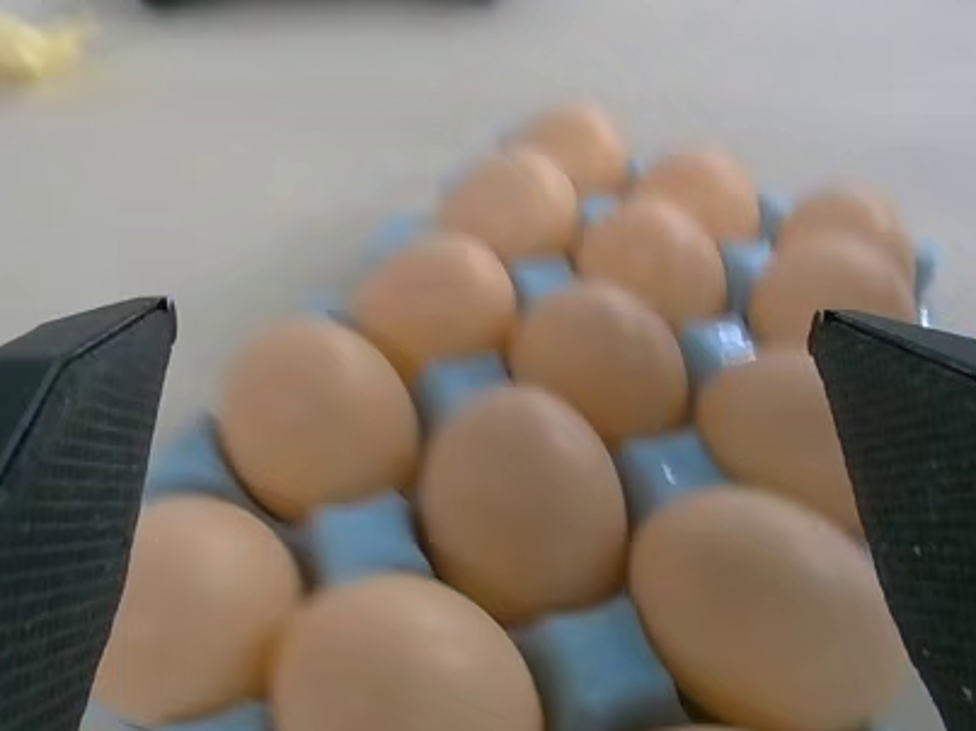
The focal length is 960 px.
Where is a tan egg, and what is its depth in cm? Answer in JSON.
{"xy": [211, 596], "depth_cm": 15.1}
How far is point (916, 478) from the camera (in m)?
0.08
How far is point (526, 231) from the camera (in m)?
0.26
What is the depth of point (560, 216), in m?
0.26
